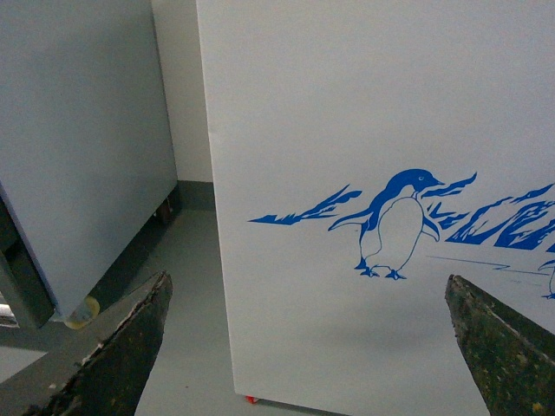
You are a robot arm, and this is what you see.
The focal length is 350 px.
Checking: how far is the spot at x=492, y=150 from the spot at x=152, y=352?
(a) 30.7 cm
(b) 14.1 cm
a
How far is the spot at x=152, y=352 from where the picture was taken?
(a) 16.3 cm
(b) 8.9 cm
b
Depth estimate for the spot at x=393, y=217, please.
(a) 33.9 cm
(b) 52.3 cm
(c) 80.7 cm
a
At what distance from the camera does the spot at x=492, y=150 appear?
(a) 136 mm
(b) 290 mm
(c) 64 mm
b
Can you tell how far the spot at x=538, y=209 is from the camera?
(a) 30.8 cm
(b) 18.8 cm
a
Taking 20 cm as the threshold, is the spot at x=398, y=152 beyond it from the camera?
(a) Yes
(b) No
a
